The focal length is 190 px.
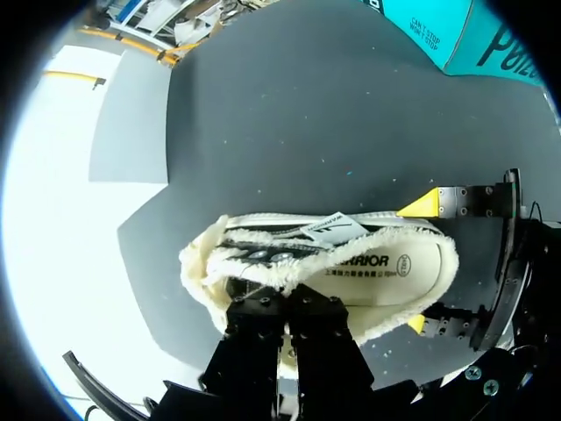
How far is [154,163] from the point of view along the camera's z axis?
22.6cm

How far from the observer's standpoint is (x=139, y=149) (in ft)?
0.655

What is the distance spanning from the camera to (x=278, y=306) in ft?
0.265

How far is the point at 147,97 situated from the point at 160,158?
0.127 metres

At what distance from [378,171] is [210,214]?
19.2cm

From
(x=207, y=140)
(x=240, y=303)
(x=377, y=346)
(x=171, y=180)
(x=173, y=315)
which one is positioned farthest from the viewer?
(x=173, y=315)

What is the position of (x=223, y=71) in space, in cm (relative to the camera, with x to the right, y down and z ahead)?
(-9.3, -21.4, 20.1)

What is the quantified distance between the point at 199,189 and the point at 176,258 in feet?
0.398

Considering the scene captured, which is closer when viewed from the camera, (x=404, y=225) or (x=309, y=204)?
(x=404, y=225)

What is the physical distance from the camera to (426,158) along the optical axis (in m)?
0.127

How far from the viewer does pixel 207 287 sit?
0.120 m

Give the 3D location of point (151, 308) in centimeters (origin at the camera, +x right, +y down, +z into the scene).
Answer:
(-33.4, 22.9, 32.6)

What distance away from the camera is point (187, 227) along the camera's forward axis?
9.30 inches

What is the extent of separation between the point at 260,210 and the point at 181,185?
0.460 ft

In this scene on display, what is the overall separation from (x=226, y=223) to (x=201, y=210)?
85 mm

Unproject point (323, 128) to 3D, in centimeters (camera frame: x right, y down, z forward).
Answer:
(3.6, -8.4, 16.1)

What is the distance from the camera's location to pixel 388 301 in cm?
12.1

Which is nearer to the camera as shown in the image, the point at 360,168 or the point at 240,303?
the point at 240,303

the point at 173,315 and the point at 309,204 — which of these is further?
the point at 173,315

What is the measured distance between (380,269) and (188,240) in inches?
9.39

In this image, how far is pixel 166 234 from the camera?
0.258 m

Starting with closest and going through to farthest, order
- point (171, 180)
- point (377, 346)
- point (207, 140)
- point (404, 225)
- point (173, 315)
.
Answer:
1. point (404, 225)
2. point (377, 346)
3. point (207, 140)
4. point (171, 180)
5. point (173, 315)

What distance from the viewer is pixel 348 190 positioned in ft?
0.519
